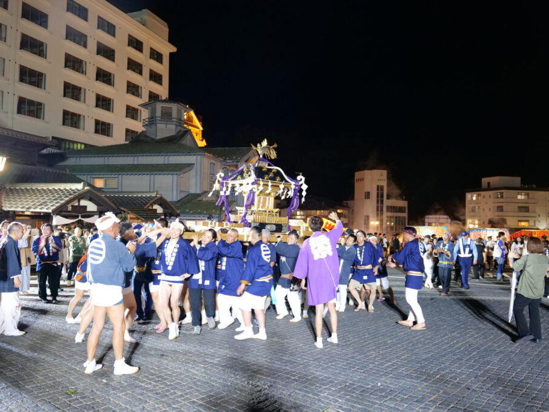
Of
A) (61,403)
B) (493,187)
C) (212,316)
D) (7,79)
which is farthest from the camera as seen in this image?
(493,187)

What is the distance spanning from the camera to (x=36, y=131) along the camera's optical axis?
33.4 metres

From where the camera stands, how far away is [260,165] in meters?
14.5

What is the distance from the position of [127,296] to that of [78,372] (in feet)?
5.07

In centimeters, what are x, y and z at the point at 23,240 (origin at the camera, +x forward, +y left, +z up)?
(904, 562, -77)

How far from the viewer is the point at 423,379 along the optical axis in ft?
17.1

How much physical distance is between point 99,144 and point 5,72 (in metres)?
9.94

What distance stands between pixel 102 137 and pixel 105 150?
8.23 metres

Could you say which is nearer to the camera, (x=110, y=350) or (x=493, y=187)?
(x=110, y=350)

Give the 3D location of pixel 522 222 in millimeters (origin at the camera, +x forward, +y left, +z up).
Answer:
(66411, -41625, -2827)

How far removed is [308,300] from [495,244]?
14.3 metres

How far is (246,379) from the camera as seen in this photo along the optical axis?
16.8 ft

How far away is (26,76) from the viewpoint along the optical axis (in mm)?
32823

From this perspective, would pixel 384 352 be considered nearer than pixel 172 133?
Yes

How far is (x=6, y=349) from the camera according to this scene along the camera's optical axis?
20.4 ft

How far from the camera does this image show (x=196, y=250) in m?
8.03

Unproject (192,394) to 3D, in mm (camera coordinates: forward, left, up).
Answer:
(4656, 951, -2188)

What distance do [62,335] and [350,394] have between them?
5170 millimetres

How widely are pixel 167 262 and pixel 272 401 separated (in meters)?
3.27

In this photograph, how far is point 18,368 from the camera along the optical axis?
541 centimetres

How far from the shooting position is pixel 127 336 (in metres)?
6.61

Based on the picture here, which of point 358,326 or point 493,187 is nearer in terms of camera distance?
point 358,326

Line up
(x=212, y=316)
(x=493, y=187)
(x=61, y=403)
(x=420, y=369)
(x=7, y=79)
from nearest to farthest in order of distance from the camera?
(x=61, y=403), (x=420, y=369), (x=212, y=316), (x=7, y=79), (x=493, y=187)
